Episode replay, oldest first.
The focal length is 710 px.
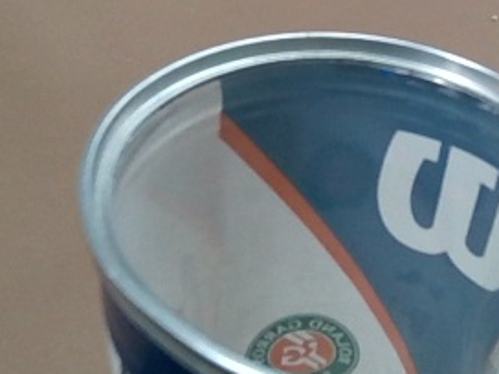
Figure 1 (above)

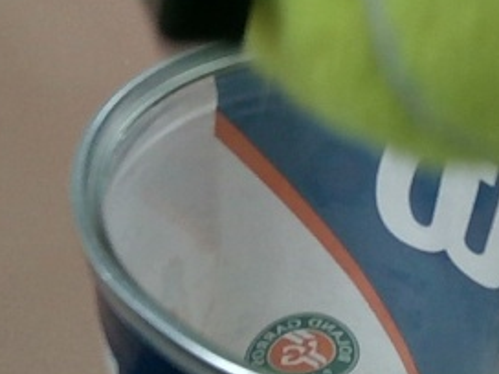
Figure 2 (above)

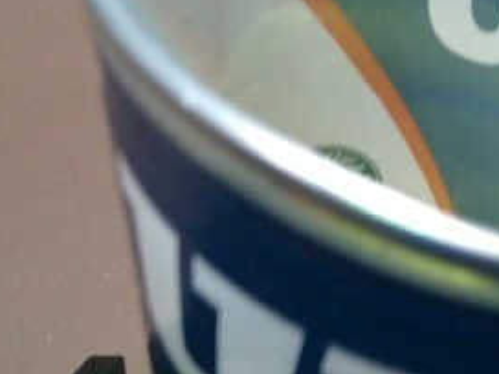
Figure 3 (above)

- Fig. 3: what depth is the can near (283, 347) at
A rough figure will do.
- roughly 81 mm
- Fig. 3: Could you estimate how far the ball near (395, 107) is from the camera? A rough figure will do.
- roughly 148 mm
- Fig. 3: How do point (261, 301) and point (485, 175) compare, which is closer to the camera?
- point (261, 301)
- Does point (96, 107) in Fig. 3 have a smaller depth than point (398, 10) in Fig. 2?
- no
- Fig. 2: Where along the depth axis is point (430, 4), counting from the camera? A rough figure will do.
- roughly 64 mm
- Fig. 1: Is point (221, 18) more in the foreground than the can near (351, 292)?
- no
